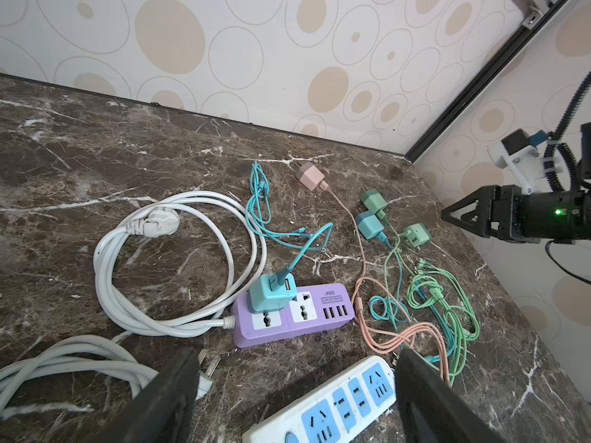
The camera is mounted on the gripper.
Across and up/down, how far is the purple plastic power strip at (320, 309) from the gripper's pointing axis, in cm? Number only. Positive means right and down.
(3.4, 14.9)
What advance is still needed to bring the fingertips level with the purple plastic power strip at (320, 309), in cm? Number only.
17.4
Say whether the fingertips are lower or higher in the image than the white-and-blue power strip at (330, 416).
higher
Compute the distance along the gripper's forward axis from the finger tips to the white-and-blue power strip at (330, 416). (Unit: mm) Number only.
82
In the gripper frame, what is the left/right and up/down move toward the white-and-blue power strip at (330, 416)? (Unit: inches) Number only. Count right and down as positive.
(1.5, 7.6)
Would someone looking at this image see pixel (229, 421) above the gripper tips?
no
